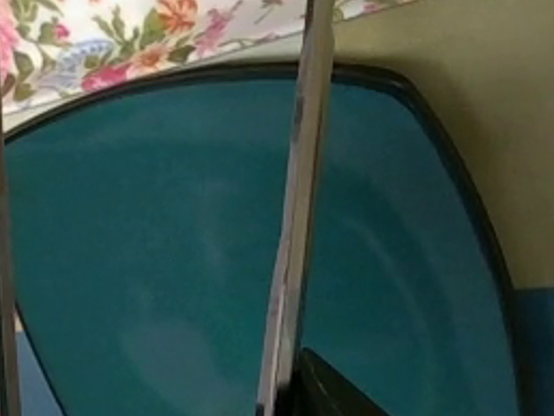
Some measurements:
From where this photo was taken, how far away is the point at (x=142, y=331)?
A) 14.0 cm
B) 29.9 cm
B)
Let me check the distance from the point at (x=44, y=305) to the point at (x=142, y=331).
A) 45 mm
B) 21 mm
A)
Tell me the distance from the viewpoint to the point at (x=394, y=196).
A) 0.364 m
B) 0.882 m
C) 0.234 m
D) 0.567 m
C)
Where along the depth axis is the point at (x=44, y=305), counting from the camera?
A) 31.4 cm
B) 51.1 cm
A)
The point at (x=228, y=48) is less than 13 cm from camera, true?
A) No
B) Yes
A)
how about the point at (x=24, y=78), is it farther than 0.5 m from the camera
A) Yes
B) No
B)
